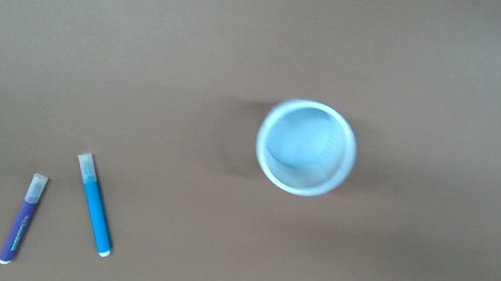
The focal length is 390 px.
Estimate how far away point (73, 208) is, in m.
0.490
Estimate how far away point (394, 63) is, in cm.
44.2
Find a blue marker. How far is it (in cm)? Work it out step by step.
Pixel: (92, 191)
Opposite edges: (84, 153), (105, 256)
Size in the image = sqrt((105 - 84)**2 + (256 - 153)**2) = 105 px
Actual size ~ 13.3 cm
Depth = focal length * actual size / size in the image = 390 * 13.3 / 105 = 49.4 cm
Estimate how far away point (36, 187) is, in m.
0.475
